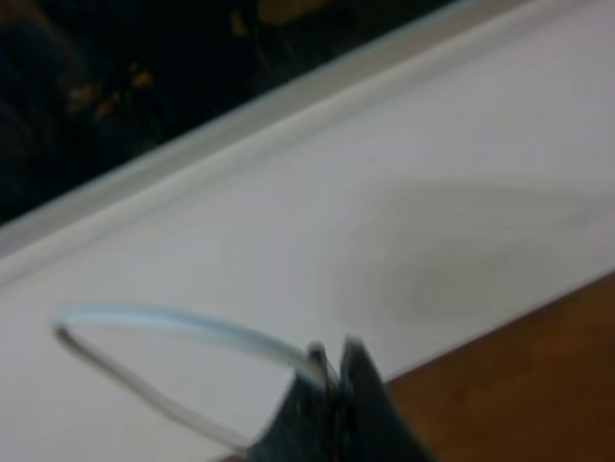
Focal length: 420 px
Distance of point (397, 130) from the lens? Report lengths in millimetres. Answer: 338
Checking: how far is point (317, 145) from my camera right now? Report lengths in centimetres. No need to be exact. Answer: 33
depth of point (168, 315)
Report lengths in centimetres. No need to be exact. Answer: 39
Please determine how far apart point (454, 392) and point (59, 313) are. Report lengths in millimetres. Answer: 422
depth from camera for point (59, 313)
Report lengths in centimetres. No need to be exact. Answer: 36
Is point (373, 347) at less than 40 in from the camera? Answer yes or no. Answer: yes
